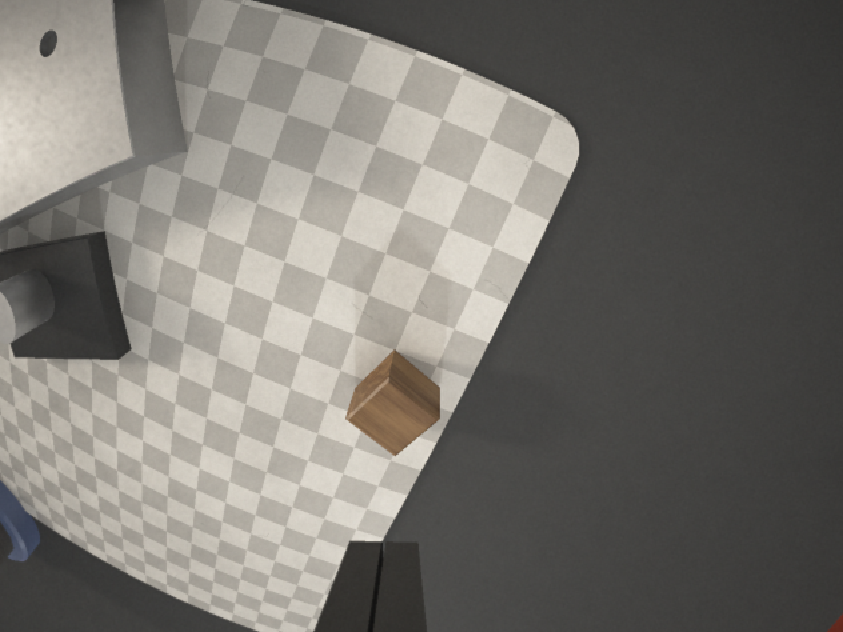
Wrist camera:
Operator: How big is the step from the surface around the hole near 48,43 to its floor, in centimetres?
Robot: 0.4
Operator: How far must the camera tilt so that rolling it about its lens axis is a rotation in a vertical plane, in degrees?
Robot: 69
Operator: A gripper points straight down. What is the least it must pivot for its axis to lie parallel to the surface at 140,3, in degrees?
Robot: 0
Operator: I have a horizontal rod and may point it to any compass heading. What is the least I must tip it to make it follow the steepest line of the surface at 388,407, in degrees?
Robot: 0
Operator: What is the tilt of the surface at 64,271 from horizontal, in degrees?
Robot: 0
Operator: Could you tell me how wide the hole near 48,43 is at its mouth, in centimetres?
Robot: 1.0
